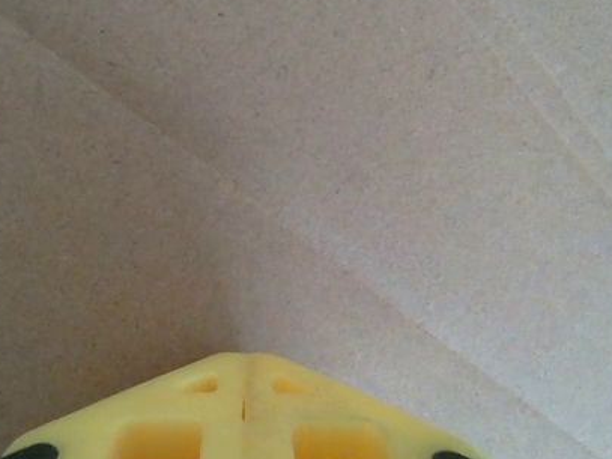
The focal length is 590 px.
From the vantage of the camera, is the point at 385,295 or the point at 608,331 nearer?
the point at 385,295

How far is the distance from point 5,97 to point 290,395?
0.053 m

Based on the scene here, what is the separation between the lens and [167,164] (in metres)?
0.082

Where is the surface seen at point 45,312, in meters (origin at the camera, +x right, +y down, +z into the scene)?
(-0.036, 0.011, 0.078)

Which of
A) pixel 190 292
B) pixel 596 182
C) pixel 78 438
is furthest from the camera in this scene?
pixel 596 182

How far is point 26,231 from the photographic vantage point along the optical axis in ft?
0.244

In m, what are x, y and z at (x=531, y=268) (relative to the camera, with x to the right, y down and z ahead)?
(0.046, 0.008, 0.128)

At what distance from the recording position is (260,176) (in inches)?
3.55

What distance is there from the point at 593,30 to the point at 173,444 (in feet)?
0.358

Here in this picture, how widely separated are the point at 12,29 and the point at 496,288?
100mm

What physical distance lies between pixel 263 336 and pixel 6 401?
1.58 inches

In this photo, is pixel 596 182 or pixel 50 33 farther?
pixel 596 182

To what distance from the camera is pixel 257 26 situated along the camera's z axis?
0.084 meters

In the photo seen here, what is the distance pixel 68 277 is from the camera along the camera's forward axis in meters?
0.079

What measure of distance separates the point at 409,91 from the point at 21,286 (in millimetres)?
68

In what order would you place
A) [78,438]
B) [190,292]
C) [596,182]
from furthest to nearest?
[596,182], [190,292], [78,438]

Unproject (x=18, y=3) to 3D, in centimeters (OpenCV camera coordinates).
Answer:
(-3.5, -2.8, 6.7)

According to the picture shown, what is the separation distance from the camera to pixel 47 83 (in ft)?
0.233

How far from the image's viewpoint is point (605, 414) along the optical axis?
0.513 feet

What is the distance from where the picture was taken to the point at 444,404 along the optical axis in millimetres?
125

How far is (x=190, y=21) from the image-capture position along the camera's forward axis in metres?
0.079
